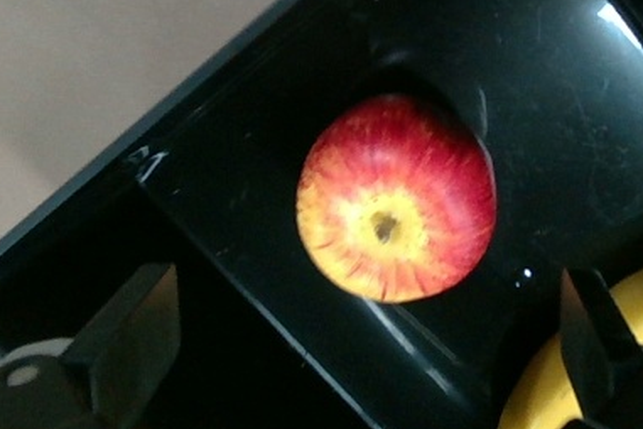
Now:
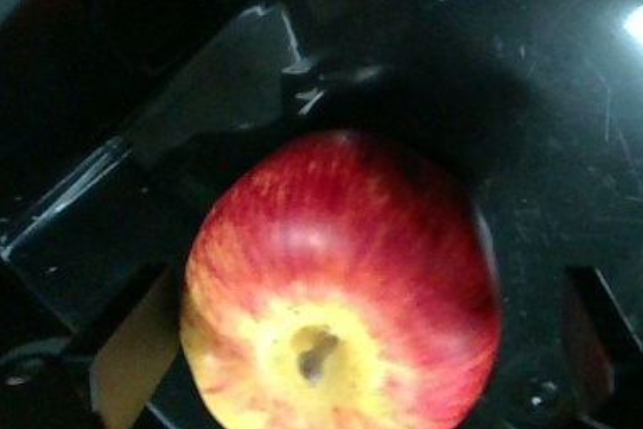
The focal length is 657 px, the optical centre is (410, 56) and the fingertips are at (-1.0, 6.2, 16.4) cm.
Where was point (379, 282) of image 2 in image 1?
[426, 182]
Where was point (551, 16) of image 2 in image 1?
[533, 21]
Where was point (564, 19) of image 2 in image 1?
[542, 23]
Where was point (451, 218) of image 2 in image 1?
[469, 147]
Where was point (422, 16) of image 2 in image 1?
[448, 20]
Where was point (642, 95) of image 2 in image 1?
[592, 75]
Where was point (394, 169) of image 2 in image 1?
[434, 117]
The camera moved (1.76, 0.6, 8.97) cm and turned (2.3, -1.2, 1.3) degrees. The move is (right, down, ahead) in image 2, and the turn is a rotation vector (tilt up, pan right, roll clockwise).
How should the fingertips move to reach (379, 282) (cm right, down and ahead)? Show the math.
In image 1: (426, 182)
Lens distortion: small
Corrected for the turn = (426, 182) rotated by (-2.3, 1.2, -1.3) degrees = (443, 209)
Shift in y = 209 - 282 = -73 px
Pixels from centre = 209 - 56 = 153 px
Depth = (focal length * move down - pixels from centre * move ahead) / shift = (657 * 0.6 - 153 * 8.97) / (-73) = (394.2 - 1372.41) / (-73) = -978.21 / (-73) = 13.4 cm
Right of the camera = (x - centre x) * depth / focal length = (379 - 410) * 13.4 / 657 = -0.6 cm
Down from the camera = (y - centre y) * depth / focal length = (282 - 56) * 13.4 / 657 = 4.6 cm
Offset = (right, down, depth) - fingertips = (-0.6, 4.6, 13.4) - (-1.0, 6.2, 16.4) = (0.4, -1.6, -3.0) cm
If I closed now, would that point be between the fingertips? no
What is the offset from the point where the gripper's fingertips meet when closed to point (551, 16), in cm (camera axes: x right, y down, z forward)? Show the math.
In image 1: (533, 21)
Lens distortion: small
Corrected for the turn = (533, 21) rotated by (-2.3, 1.2, -1.3) degrees = (547, 44)
Shift in y = 44 - 16 = 28 px
Pixels from centre = 44 - 56 = -12 px
Depth = (focal length * move down - pixels from centre * move ahead) / shift = (657 * 0.6 - (-12) * 8.97) / 28 = (394.2 - (-107.64)) / 28 = 501.84 / 28 = 17.9 cm
Right of the camera = (x - centre x) * depth / focal length = (551 - 410) * 17.9 / 657 = 3.8 cm
Down from the camera = (y - centre y) * depth / focal length = (16 - 56) * 17.9 / 657 = -1.1 cm
Offset = (right, down, depth) - fingertips = (3.8, -1.1, 17.9) - (-1.0, 6.2, 16.4) = (4.8, -7.3, 1.5) cm
If I closed now, would that point be between the fingertips? no
